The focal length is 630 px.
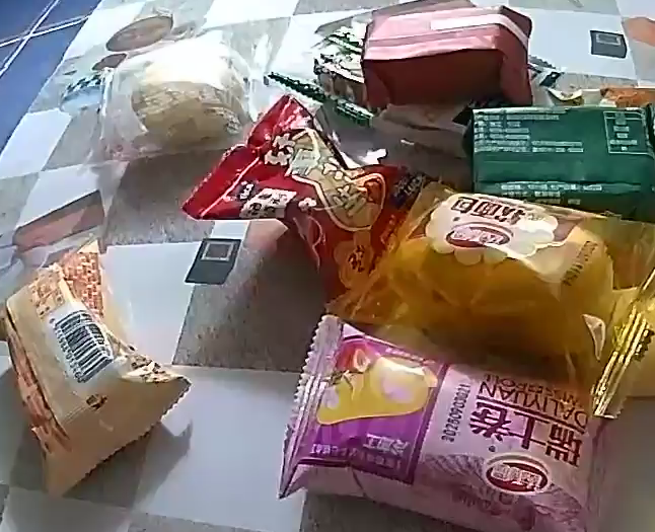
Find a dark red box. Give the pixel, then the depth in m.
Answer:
[448, 53], 0.240 m

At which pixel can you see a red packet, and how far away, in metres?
(306, 195), 0.225 metres

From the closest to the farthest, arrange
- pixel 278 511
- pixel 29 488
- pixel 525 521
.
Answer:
1. pixel 525 521
2. pixel 278 511
3. pixel 29 488

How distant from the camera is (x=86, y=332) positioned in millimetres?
221

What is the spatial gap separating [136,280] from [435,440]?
0.544 ft

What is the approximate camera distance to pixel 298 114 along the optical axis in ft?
0.83

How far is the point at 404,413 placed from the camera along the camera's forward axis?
17.3 centimetres

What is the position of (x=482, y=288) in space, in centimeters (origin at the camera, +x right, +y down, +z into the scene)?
(4.5, 0.6, 17.9)

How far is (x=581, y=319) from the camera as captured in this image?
0.557 feet

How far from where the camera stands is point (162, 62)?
0.993ft

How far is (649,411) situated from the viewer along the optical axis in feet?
0.63

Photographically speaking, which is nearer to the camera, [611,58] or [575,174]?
[575,174]

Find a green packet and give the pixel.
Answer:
(570, 164)

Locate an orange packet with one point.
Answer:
(83,367)

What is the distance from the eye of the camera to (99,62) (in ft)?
1.34

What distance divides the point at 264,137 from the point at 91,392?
0.405ft

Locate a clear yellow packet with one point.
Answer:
(524, 291)

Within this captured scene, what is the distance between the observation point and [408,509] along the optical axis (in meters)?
0.17

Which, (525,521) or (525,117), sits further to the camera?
(525,117)

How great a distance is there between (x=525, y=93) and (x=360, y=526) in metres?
0.19

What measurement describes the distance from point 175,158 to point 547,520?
0.826ft

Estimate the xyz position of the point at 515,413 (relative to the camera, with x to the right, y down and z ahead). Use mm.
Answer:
(53, 40, 167)

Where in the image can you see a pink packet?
(443, 448)
